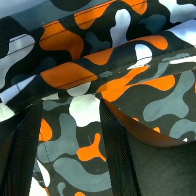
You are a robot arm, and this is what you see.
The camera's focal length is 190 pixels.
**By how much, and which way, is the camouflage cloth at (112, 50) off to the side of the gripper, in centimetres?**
2.8 centimetres to the right

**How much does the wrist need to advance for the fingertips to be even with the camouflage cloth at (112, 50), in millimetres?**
Around 12 millimetres

